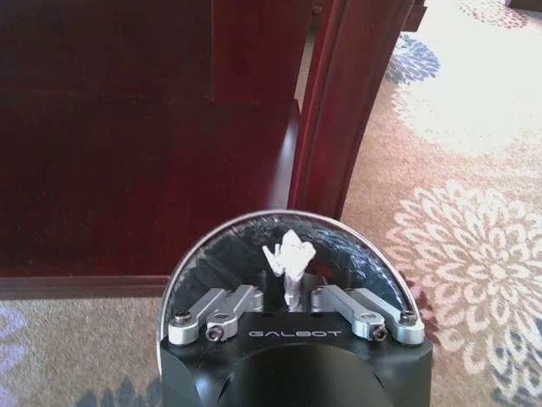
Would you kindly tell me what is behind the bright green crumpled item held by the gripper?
The crumpled item is white, not green; behind it is a round bin with a dark lining.
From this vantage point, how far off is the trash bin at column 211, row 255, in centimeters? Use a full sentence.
The depth of the trash bin at column 211, row 255 is 33.0 centimetres.
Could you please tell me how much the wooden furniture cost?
I can't tell its price from a photo.
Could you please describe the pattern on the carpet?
The carpet has large flower-like designs on a beige background.
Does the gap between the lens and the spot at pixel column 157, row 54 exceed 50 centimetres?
yes
